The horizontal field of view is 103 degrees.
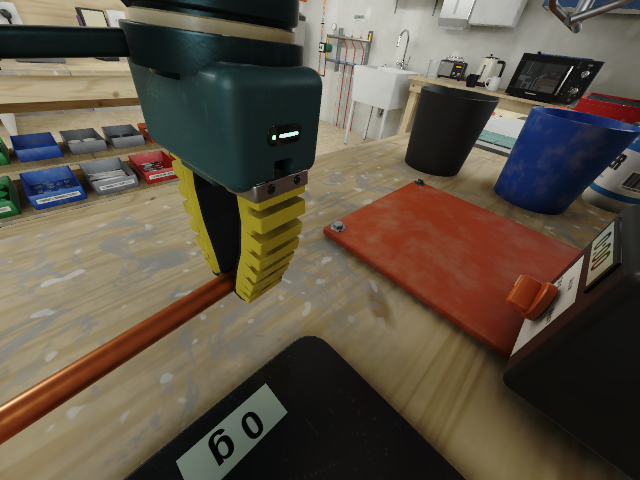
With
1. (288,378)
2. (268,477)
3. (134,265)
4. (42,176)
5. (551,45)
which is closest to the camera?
(268,477)

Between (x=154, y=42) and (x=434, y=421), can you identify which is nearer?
(x=154, y=42)

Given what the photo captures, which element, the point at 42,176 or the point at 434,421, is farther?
the point at 42,176

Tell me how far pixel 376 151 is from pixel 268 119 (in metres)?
0.589

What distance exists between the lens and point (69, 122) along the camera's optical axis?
2915 mm

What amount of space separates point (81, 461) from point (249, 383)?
101 millimetres

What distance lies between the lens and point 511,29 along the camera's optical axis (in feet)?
7.382

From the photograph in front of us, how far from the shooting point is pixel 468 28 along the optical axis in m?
2.436

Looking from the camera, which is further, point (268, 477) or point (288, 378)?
point (288, 378)

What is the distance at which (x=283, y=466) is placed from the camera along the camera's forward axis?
0.472 feet

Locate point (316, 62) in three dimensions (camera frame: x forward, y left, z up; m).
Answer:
(3.808, 0.053, 2.669)

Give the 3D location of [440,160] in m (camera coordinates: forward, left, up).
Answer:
(0.528, -0.251, 0.166)

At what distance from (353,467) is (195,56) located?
21.0cm

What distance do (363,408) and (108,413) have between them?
170mm

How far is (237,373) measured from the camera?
197 millimetres

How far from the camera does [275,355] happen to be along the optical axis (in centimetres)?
21.1

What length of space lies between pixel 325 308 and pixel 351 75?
13.034ft

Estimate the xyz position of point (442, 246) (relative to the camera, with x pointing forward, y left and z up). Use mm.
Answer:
(329, -159, -8)

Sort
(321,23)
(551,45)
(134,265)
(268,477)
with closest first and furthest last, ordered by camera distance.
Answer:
(268,477)
(134,265)
(551,45)
(321,23)

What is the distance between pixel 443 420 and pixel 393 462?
0.194 ft

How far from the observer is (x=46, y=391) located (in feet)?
0.383

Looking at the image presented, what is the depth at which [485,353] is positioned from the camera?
232 millimetres

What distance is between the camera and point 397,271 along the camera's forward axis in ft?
0.932
